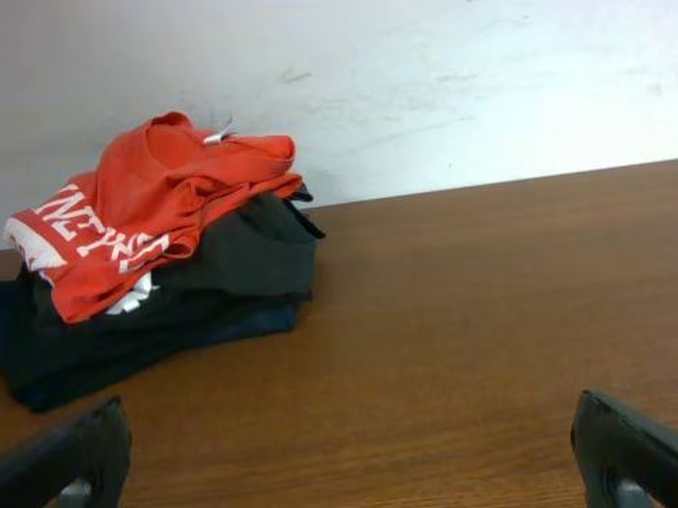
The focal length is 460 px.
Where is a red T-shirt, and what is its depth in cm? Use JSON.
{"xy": [129, 213], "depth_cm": 38.2}
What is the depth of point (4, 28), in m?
0.518
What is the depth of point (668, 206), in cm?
51.3
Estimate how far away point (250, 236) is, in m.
0.382
